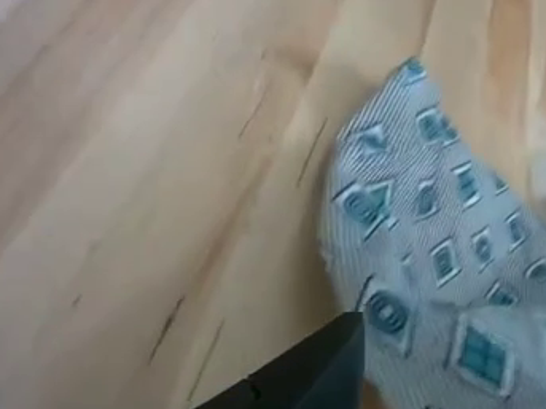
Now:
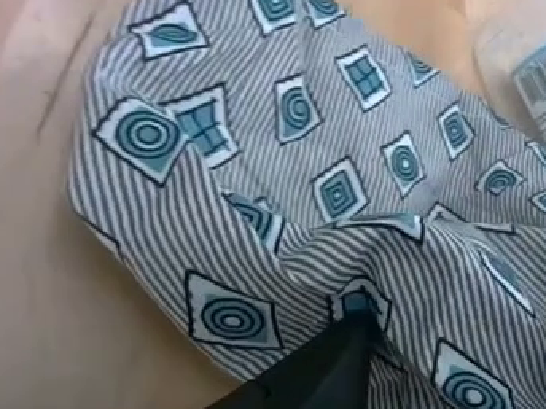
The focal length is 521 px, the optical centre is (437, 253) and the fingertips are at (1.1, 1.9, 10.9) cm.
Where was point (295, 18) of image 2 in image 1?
[437, 140]
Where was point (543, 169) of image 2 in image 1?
out of view
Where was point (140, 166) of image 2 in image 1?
[354, 224]
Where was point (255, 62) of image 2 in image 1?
[412, 166]
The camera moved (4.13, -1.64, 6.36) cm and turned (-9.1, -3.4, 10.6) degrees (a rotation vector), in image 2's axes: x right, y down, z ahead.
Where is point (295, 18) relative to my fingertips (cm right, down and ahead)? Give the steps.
Match in image 1: (437, 140)
Lens distortion: small
Without the rotation = (437, 140) rotated by (9.1, 3.4, -10.6) degrees = (439, 49)
Disparity in x = 439 − 295 = 144 px
Pixels from centre = 439 − 437 = 2 px
Depth = (focal length × move right − pixels from centre × move ahead) / disparity = (521 × 4.13 − 2 × 6.36) / 144 = (2151.73 − 12.72) / 144 = 2139.01 / 144 = 14.9 cm
Right of the camera = (x − centre x) × depth / focal length = (295 − 437) × 14.9 / 521 = -4.1 cm
Down from the camera = (y − centre y) × depth / focal length = (18 − 253) × 14.9 / 521 = -6.7 cm
From the fingertips = (right, down, depth) − fingertips = (-4.1, -6.7, 14.9) − (1.1, 1.9, 10.9) = (-5.2, -8.6, 4.0) cm
Is that point where the fingertips would close? no
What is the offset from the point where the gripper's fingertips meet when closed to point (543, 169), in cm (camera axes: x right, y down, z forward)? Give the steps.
Match in image 1: out of view, so can't triangulate
Depth ≈ 18.7 cm
Right of the camera = (x − centre x) × depth / focal length = (543 − 437) × 18.7 / 521 = 3.8 cm
Down from the camera = (y − centre y) × depth / focal length = (169 − 253) × 18.7 / 521 = -3.0 cm
From the fingertips = (right, down, depth) − fingertips = (3.8, -3.0, 18.7) − (1.1, 1.9, 10.9) = (2.7, -4.9, 7.8) cm
Is that point where the fingertips would close? no
